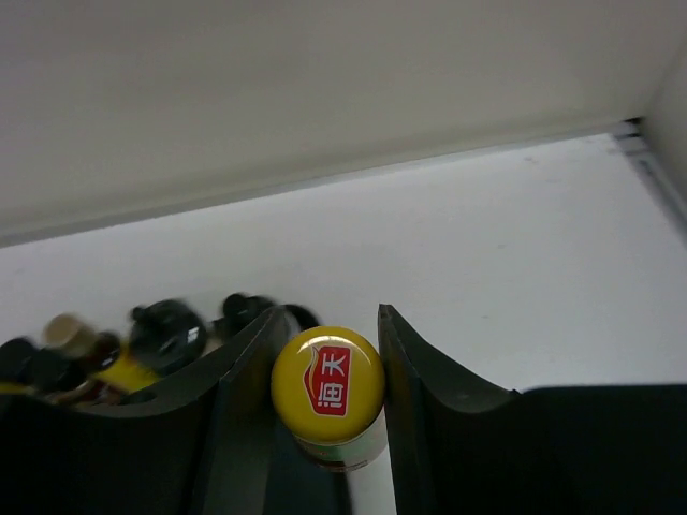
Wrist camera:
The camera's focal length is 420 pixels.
Question: What's the actual width across the yellow cap @ x=327, y=374? In centimeters, please.
Answer: 2.9

Question: Looking at this photo, what's the depth of the yellow cap @ x=327, y=374? In centimeters, please.
Answer: 10.6

